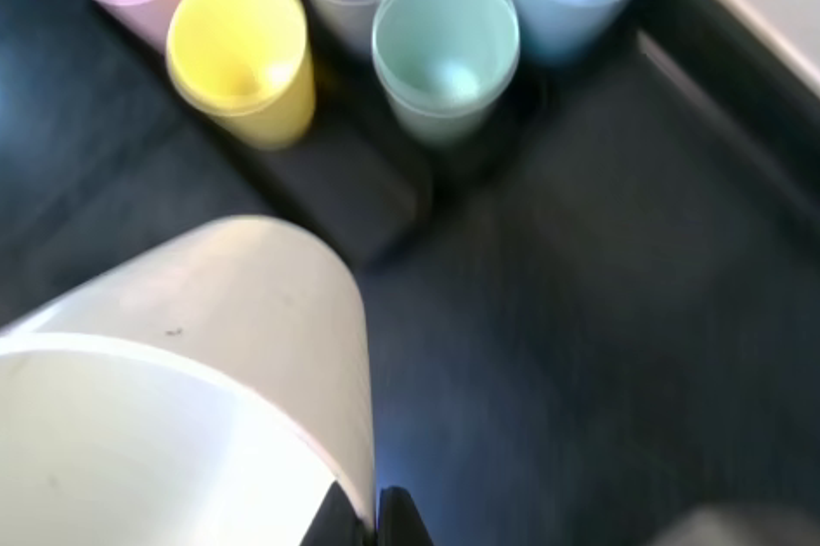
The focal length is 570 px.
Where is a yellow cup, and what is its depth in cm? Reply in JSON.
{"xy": [236, 49], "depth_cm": 32.9}
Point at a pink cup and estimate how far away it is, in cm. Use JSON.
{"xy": [144, 25], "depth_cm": 33.1}
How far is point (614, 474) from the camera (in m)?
0.34
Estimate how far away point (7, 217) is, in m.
0.40
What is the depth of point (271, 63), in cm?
34.3
